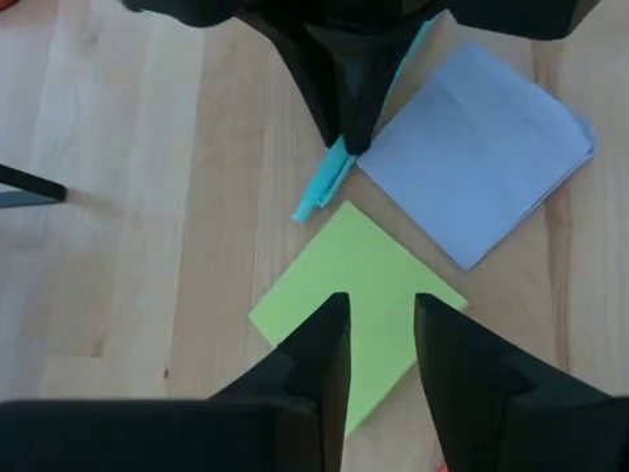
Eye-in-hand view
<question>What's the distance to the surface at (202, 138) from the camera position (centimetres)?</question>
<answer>The camera is 25.4 centimetres from the surface at (202, 138).</answer>
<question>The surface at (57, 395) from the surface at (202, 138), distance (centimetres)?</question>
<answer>Approximately 17.0 centimetres.</answer>
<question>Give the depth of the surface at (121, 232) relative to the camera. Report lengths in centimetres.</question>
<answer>I'd say 26.1 centimetres.</answer>
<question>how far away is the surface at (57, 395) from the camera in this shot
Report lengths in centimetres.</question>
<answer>Depth: 25.2 centimetres.</answer>
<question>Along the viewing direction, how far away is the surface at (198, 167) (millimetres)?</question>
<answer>Roughly 250 millimetres.</answer>
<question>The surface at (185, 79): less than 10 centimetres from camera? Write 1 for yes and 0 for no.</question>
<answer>0</answer>
